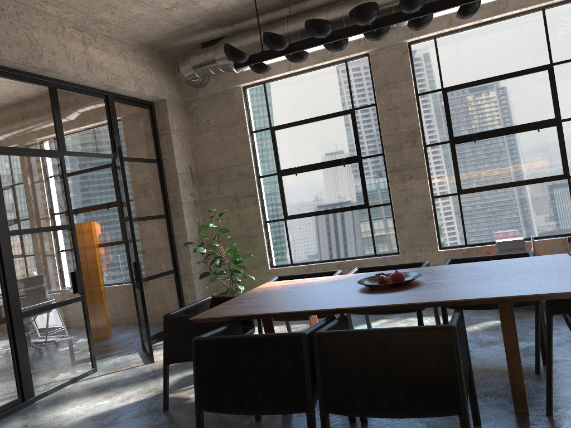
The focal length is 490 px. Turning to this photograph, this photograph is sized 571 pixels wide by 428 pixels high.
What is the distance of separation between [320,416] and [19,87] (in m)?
4.29

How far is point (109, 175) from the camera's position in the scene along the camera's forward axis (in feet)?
25.5

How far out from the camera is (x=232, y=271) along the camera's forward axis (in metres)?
6.43

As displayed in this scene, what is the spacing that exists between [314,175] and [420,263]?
2.44m

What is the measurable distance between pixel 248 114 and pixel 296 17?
61.5 inches

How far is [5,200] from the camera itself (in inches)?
178

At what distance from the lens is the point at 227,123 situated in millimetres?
6860

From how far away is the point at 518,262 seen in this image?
138 inches

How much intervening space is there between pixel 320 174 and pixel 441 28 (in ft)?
7.39

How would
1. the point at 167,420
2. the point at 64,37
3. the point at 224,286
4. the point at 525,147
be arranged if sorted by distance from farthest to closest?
1. the point at 224,286
2. the point at 525,147
3. the point at 64,37
4. the point at 167,420

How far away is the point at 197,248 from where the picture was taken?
633 centimetres

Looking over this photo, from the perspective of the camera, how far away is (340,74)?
629 cm

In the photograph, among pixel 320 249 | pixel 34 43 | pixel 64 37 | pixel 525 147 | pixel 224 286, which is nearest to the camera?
pixel 34 43

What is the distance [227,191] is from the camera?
6919mm

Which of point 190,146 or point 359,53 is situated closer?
point 359,53

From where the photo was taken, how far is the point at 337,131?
6.36 m

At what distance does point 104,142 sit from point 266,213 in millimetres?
2270

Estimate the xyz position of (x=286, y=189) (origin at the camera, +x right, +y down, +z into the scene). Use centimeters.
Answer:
(1, -33, 667)

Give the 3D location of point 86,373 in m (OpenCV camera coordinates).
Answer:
(-2.04, 1.63, 5.07)

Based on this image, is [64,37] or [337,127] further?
[337,127]

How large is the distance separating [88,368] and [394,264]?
3299mm

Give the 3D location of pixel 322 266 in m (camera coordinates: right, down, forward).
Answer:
(0.49, 0.69, 6.47)

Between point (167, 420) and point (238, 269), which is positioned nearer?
point (167, 420)
